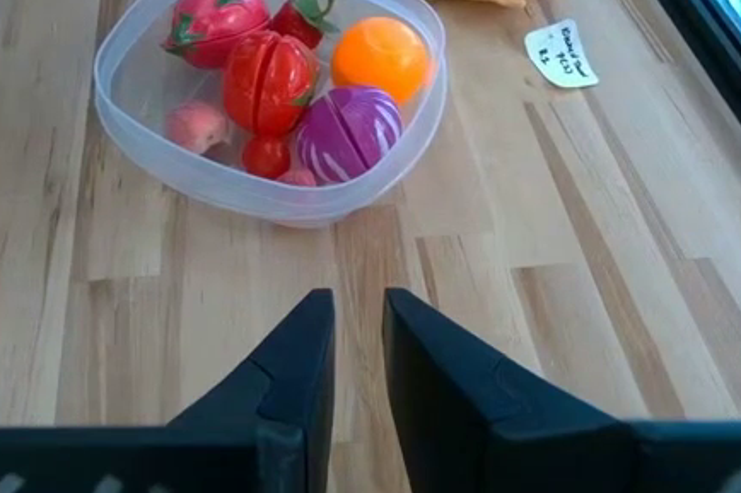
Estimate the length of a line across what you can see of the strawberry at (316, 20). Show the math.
Real size ≈ 3.4 cm
Edge pixels: (284, 3), (337, 32)
Size in pixels = √((337 - 284)² + (32 - 3)²) = 60 px
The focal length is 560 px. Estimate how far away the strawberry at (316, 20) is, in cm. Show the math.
Distance from the camera = focal length · real size / size in pixels = 560 · 3.4 / 60 = 31.7 cm
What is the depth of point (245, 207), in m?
0.287
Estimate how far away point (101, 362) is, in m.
0.252
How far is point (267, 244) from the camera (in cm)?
28.9
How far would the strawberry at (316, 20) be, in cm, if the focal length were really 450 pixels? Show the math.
Distance from the camera = focal length · real size / size in pixels = 450 · 3.4 / 60 = 25.5 cm
